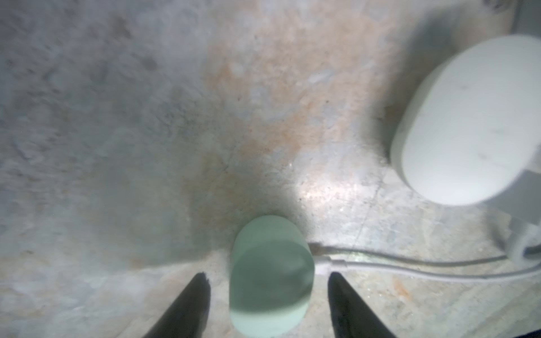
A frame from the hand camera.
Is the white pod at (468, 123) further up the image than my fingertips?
yes
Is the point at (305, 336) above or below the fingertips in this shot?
below
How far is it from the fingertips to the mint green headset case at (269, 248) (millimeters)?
about 22 millimeters
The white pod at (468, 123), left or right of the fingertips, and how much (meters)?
right by 0.071 meters
